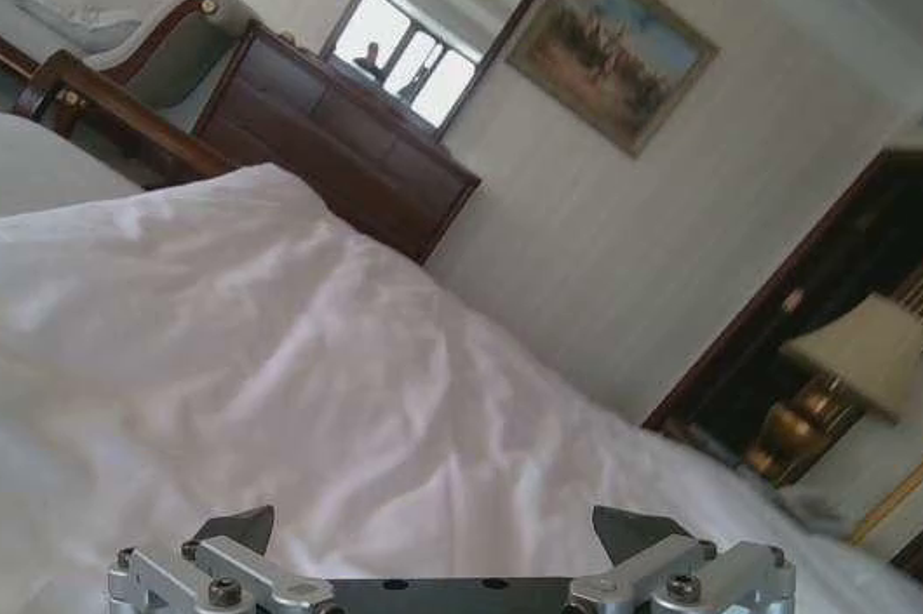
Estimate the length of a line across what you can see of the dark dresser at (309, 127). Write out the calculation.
Actual span ~ 112.7 cm
Edge pixels: (221, 79), (458, 208)
Apparent span = sqrt((458 - 221)**2 + (208 - 79)**2) = 270 px
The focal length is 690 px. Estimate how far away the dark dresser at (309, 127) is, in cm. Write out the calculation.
Distance = focal length * actual span / apparent span = 690 * 112.7 / 270 = 288.0 cm
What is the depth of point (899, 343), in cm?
218.8
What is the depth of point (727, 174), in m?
3.344
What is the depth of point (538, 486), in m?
0.814
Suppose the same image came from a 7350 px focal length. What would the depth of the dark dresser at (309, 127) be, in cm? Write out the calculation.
Distance = focal length * actual span / apparent span = 7350 * 112.7 / 270 = 3067.9 cm
